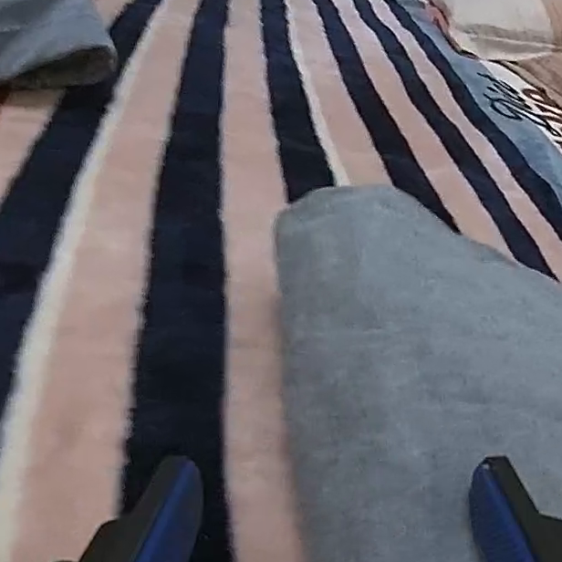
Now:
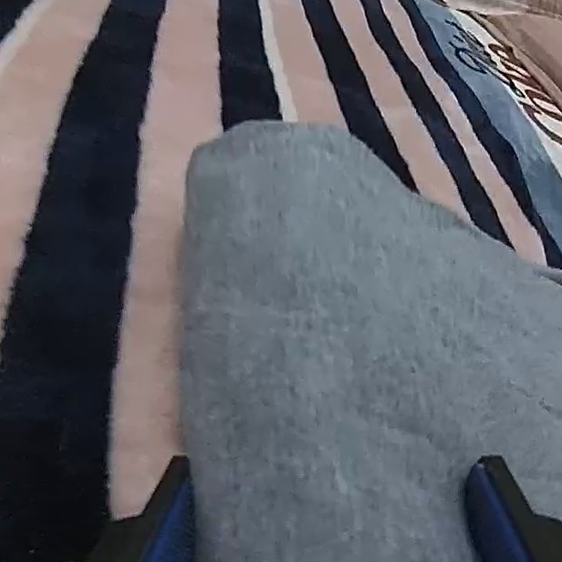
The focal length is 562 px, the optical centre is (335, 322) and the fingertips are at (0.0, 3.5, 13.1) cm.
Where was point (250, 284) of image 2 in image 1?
[336, 312]
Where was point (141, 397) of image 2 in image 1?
[247, 419]
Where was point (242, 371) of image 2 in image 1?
[336, 377]
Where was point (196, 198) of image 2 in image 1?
[284, 253]
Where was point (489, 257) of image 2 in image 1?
[533, 284]
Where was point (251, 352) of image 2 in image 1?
[341, 363]
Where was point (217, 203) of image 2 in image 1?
[302, 254]
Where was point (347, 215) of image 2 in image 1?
[407, 254]
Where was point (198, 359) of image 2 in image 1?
[299, 374]
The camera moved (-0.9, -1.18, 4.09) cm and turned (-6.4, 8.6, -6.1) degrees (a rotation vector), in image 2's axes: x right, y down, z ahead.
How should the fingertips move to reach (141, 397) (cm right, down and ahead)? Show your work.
Same point in image 1: (247, 419)
Lens distortion: small
With the camera's turn undone = (247, 419) rotated by (6.4, -8.6, 6.1) degrees = (153, 343)
Shift in y = 343 - 397 = -54 px
Pixels from centre = 343 - 322 = 21 px
Depth = (focal length * move down - pixels from centre * move ahead) / shift = (562 * (-1.18) - 21 * 4.09) / (-54) = (-663.16 - 85.89) / (-54) = -749.05 / (-54) = 13.9 cm
Right of the camera: about -5.0 cm
Down from the camera: about 1.9 cm
From the fingertips = (right, down, depth) - fingertips = (-5.0, 1.9, 13.9) - (0.0, 3.5, 13.1) = (-5.0, -1.6, 0.8) cm
Would closing now pinch that exact spot? maybe
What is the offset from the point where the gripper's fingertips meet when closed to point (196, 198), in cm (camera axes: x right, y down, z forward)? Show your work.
Same point in image 1: (284, 253)
Lens distortion: too large to triangulate
Depth by eye: about 15.9 cm
Right of the camera: about -4.1 cm
Down from the camera: about -3.7 cm
From the fingertips = (right, down, depth) - fingertips = (-4.1, -3.7, 15.9) - (0.0, 3.5, 13.1) = (-4.1, -7.2, 2.8) cm
Would closing now pinch that exact spot? no
